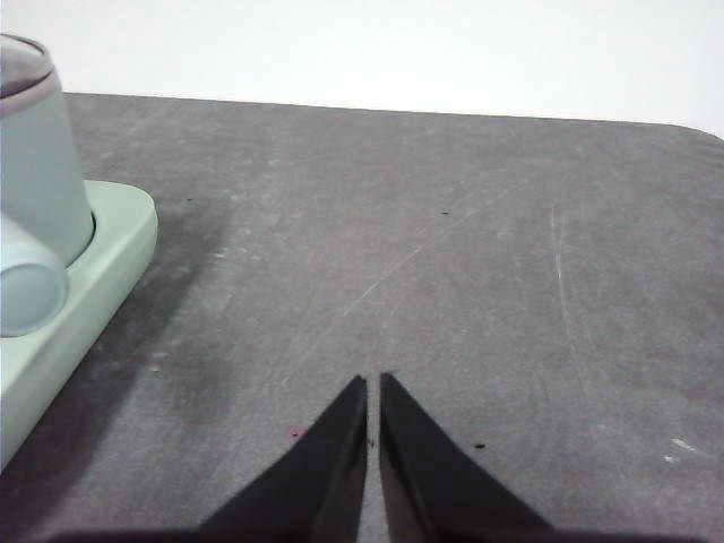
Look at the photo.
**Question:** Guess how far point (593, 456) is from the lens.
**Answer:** Maybe 251 millimetres.

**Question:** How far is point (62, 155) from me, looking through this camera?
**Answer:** Maybe 253 millimetres.

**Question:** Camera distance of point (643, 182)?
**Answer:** It's 539 millimetres away.

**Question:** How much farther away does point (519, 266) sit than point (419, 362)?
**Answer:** 93 millimetres.

